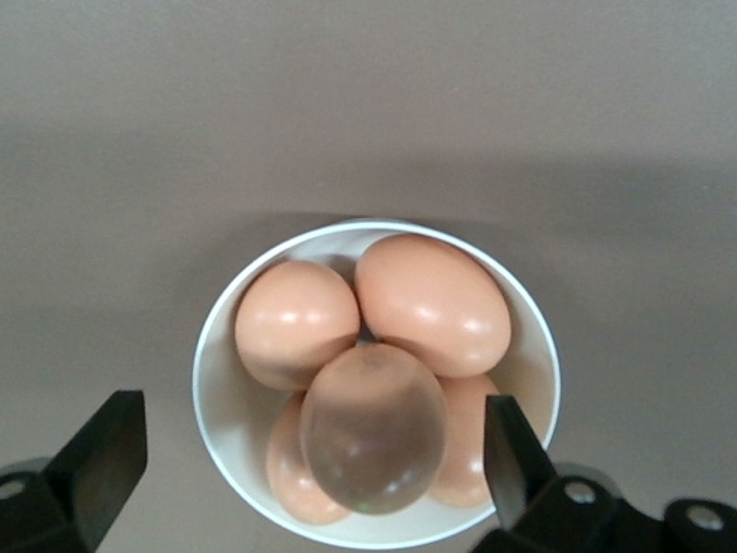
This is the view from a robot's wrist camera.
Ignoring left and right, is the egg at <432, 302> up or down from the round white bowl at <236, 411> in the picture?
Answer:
Up
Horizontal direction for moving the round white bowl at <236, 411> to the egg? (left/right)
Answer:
Right
